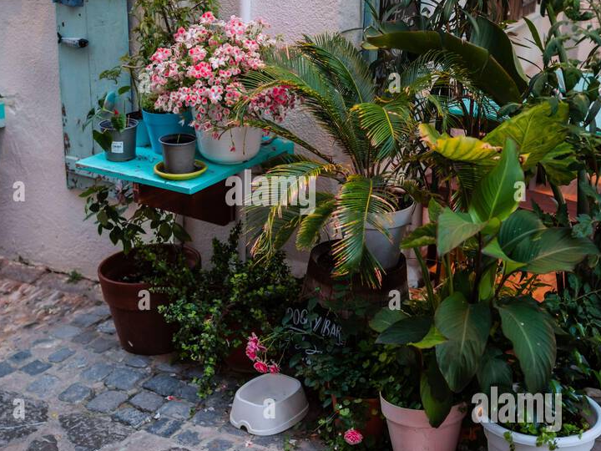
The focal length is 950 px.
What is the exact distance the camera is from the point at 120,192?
564 centimetres

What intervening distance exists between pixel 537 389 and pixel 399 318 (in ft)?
2.19

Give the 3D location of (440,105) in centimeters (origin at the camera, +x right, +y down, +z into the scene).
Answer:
(62, -53, 424)

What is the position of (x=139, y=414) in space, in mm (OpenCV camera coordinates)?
(-815, 959, 4795)

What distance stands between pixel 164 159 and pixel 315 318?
1118 millimetres

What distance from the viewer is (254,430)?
4583 mm

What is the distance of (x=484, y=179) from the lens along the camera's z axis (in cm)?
373

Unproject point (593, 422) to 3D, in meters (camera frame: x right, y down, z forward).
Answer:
(1.22, 0.82, 3.99)

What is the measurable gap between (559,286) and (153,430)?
2.07 m

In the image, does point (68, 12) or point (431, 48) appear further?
point (68, 12)

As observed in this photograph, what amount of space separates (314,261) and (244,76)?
38.1 inches

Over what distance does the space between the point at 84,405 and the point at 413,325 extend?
6.13 feet

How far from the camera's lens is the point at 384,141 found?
4196 millimetres

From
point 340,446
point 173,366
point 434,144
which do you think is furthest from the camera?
point 173,366

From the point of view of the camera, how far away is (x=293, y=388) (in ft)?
15.4

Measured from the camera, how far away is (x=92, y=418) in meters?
4.76

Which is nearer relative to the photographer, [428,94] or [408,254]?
[428,94]

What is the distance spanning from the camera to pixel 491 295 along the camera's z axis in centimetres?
392

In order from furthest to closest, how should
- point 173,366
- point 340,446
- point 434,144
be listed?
point 173,366 → point 340,446 → point 434,144

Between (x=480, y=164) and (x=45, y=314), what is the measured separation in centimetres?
320

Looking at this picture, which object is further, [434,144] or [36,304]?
[36,304]

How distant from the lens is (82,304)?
6.02 meters

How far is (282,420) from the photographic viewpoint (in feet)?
15.1
